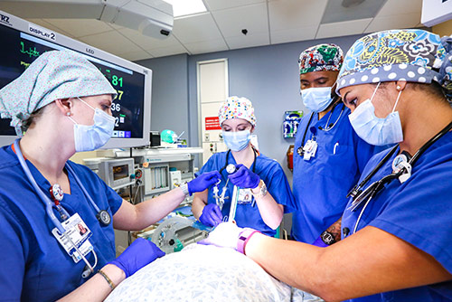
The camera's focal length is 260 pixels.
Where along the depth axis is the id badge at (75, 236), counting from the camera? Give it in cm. 65.4 centimetres
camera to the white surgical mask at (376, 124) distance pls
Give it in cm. 66.2 centimetres
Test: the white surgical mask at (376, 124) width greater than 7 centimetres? Yes
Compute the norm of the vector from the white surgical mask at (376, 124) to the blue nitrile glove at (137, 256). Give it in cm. 72.5 centimetres
